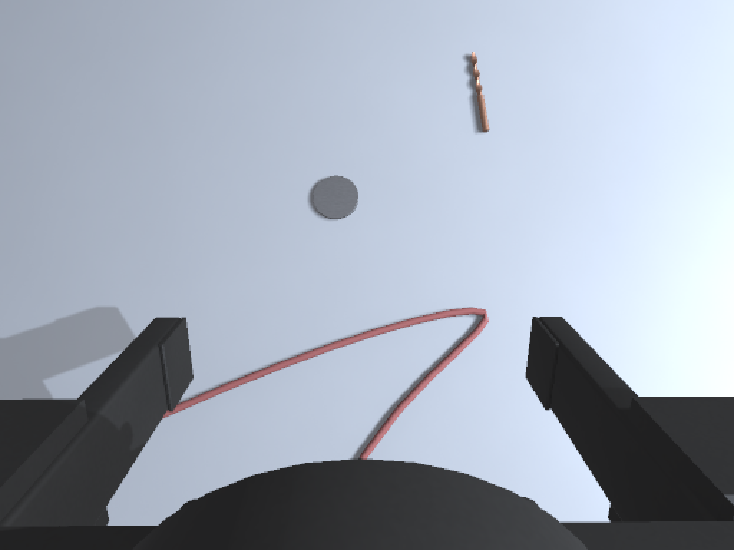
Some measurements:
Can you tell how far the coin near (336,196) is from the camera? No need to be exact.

28 centimeters

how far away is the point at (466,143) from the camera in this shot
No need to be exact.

29 centimeters

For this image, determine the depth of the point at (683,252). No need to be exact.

27 centimeters

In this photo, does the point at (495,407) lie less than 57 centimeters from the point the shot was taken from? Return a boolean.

true

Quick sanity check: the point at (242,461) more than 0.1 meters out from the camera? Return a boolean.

true

